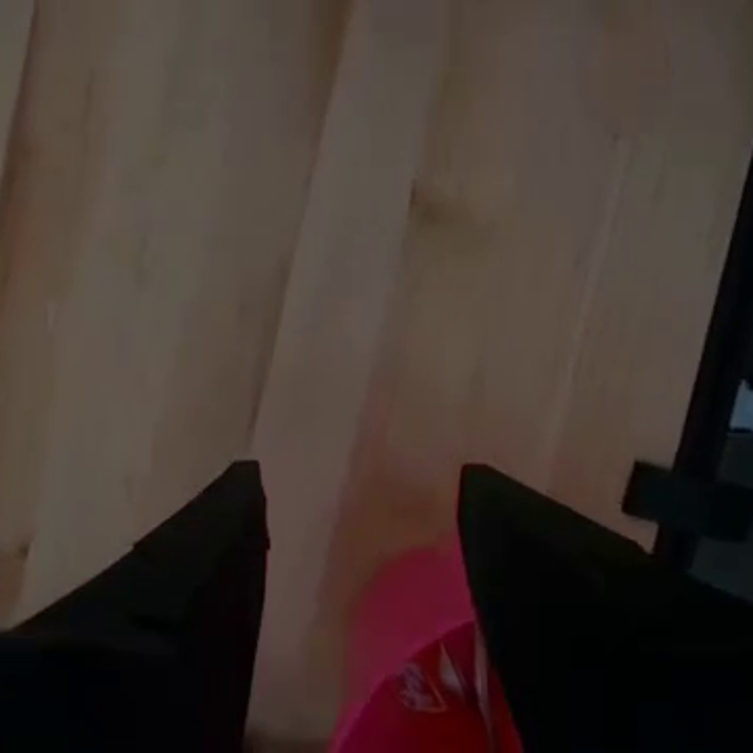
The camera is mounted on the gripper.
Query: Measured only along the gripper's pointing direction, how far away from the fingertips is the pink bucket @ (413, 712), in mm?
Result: 146 mm forward.
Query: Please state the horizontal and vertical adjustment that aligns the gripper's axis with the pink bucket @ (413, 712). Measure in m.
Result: It's 0.038 m to the right and 0.195 m down in the gripper's frame.
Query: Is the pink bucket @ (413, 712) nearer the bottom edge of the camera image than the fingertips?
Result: Yes.
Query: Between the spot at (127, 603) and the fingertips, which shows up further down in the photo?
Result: In the photo, the spot at (127, 603) appears further down.
